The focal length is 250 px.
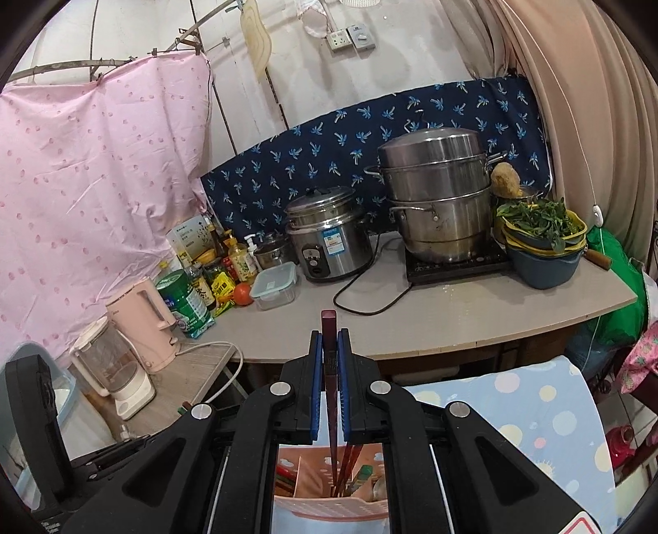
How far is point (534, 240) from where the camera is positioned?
1.309ft

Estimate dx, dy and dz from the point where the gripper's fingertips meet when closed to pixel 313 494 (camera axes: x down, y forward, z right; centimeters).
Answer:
(23.3, 9.8, -2.2)

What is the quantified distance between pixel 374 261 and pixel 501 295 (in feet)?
1.46

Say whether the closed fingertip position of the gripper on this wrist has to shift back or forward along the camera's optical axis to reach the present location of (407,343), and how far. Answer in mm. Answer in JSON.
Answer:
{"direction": "forward", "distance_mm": 353}

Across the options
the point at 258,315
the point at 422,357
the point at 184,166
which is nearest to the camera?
the point at 422,357

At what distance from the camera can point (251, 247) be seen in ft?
3.39

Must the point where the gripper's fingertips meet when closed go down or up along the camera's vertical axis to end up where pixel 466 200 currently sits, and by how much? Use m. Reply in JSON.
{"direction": "up", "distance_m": 0.207}

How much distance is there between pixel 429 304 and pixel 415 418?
1.790 feet

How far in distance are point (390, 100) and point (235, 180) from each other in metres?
0.72

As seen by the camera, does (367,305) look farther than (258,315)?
No

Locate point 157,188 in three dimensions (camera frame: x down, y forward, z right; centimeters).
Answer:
(-35.2, 81.0, -69.8)

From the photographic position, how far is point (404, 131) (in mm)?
766

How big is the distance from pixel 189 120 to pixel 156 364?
3.274 ft

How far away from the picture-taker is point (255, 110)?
36.63 inches

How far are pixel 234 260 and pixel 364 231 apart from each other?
0.52 meters

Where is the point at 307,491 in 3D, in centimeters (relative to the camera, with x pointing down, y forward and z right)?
(25.5, 22.1, -2.7)

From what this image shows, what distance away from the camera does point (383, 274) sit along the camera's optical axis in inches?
29.80

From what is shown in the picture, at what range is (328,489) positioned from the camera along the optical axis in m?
0.25

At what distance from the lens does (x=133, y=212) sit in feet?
2.37

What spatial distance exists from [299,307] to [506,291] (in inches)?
22.10

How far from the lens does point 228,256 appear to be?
3.184 feet

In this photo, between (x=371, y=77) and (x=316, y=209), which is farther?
(x=371, y=77)

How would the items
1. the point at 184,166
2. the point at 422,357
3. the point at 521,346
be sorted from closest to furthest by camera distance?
the point at 422,357
the point at 521,346
the point at 184,166

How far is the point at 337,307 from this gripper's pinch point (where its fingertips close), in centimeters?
54.5

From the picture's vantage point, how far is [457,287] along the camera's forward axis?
22.91 inches

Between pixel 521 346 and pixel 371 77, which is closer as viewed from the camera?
pixel 521 346

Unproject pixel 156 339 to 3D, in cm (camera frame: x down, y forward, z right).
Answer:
(17.9, 58.1, -49.4)
